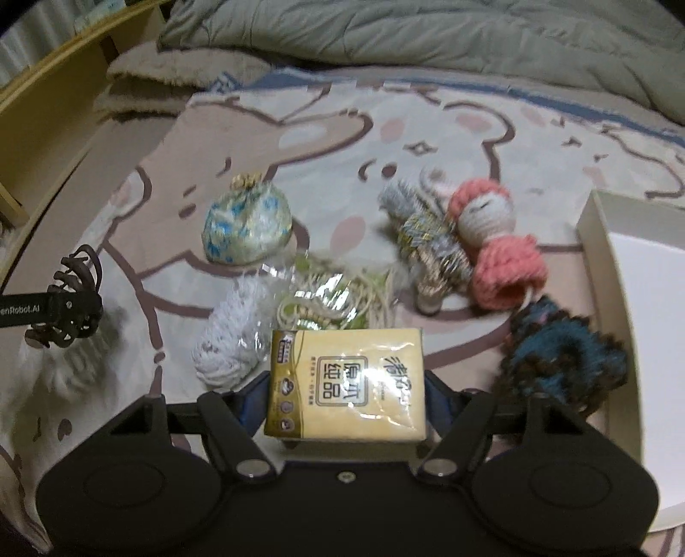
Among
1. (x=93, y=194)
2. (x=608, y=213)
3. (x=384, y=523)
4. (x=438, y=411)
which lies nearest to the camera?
(x=384, y=523)

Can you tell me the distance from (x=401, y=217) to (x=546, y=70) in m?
0.55

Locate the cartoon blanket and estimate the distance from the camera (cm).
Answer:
(299, 128), 38.6 cm

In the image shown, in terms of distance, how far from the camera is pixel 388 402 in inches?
4.62

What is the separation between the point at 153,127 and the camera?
0.52m

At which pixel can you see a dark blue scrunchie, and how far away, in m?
(561, 355), 0.147 m

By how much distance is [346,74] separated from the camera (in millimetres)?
509

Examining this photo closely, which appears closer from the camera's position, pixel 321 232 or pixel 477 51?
pixel 321 232

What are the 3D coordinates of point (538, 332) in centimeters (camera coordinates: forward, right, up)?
(16.2, 10.9, -2.0)

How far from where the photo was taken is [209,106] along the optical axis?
16.85 inches

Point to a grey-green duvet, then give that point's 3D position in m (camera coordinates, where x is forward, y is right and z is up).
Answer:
(428, 38), at (0.447, 0.150, 0.495)

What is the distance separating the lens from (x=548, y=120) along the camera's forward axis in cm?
33.5

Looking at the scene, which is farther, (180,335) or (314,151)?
(314,151)

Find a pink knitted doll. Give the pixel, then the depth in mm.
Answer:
(492,239), 211 mm

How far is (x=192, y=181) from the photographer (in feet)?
1.24

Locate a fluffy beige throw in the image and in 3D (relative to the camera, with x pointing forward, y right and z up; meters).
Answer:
[171, 72], at (0.459, -0.371, 0.466)

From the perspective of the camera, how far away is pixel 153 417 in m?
0.07

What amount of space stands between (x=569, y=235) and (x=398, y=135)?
22.2 centimetres

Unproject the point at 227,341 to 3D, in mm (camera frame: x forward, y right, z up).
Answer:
(203, -83, -29)

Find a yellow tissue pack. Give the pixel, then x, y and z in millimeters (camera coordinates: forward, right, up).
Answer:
(346, 383), at (123, -1, -34)

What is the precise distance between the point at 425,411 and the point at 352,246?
180mm

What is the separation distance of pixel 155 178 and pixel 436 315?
426 mm

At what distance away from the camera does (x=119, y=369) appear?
9.39 inches
